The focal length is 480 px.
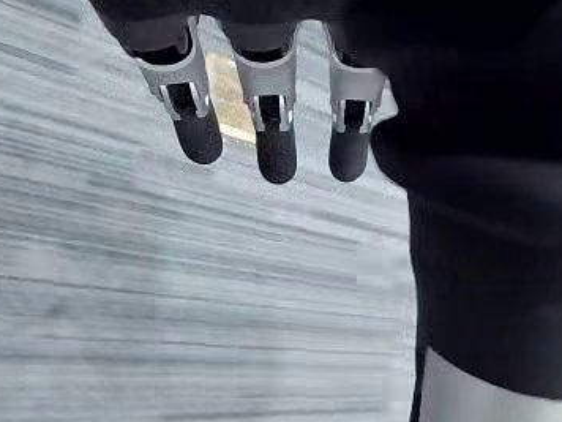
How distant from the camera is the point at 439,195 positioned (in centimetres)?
6.1

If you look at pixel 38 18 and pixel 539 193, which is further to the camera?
pixel 38 18

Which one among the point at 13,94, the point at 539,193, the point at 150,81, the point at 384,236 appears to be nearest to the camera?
the point at 539,193

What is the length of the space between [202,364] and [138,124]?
312 millimetres

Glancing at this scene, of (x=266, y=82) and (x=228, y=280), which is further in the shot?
(x=228, y=280)

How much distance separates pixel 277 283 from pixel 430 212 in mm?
647

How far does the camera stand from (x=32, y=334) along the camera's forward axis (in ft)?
1.828

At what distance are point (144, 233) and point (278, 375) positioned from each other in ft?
0.882

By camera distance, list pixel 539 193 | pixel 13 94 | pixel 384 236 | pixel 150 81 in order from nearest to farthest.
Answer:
pixel 539 193, pixel 150 81, pixel 13 94, pixel 384 236

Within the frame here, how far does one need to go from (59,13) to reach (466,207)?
65.1 cm

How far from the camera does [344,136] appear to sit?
169mm

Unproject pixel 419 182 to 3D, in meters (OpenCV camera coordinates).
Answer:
(0.019, -0.004, 0.062)

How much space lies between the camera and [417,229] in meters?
0.068

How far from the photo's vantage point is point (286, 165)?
0.630 feet

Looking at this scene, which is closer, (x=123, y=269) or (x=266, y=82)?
(x=266, y=82)

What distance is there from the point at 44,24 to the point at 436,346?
64.2 cm

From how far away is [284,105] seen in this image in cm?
17.0

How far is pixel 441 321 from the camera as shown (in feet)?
0.214

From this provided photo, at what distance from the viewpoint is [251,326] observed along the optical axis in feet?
2.217

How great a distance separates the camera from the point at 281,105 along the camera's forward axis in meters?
0.169

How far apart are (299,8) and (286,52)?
0.067 m

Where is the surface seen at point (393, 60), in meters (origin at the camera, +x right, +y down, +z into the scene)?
(0.015, -0.020, 0.065)

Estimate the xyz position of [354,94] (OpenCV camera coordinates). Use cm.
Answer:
(2.3, -3.6, 14.6)
